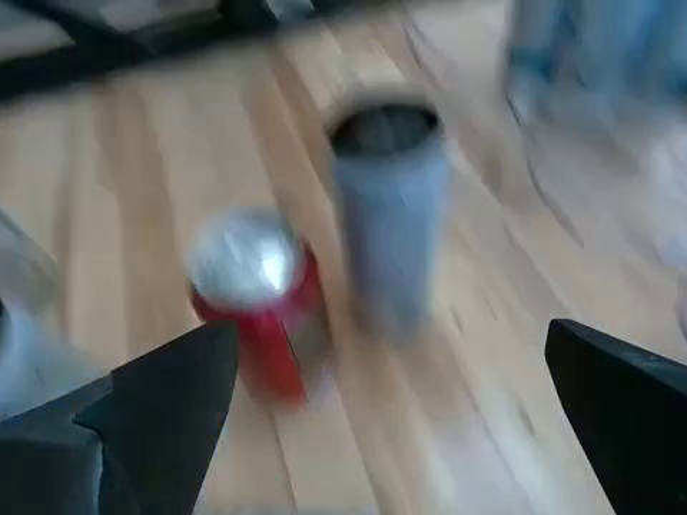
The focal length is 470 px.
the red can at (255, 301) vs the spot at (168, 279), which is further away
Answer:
spot at (168, 279)
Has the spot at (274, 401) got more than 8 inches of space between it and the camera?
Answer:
yes
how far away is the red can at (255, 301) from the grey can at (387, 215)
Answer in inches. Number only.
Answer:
2.9
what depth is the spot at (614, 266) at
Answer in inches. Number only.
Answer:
13.5
